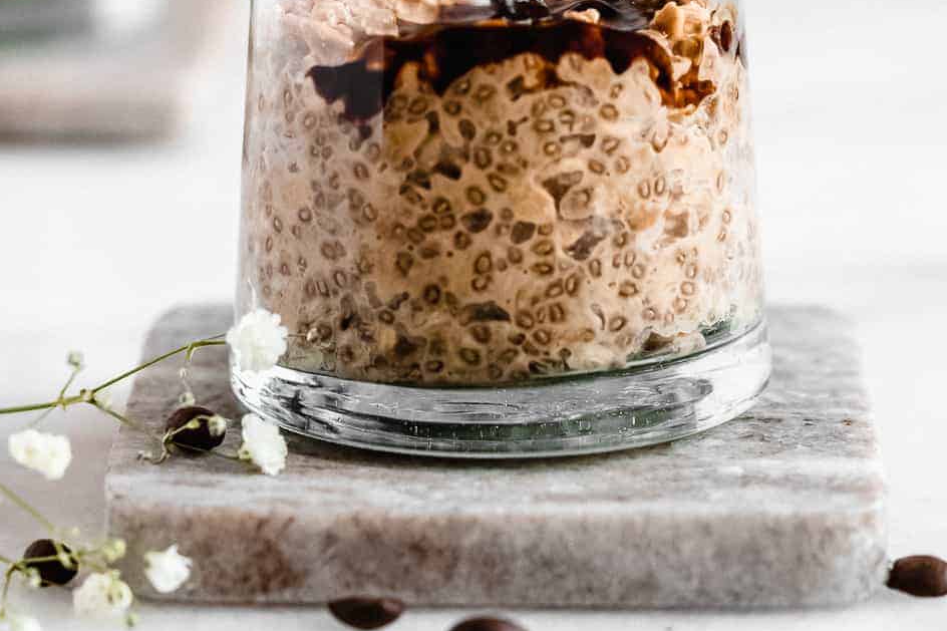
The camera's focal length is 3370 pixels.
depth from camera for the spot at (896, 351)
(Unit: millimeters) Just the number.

533

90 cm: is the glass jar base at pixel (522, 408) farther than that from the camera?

No.

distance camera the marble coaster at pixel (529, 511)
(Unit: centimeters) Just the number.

43.4

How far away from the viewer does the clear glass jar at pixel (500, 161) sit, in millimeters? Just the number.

443

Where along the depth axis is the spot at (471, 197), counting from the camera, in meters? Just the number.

0.444

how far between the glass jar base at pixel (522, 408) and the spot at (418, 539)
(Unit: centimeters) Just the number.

2.4

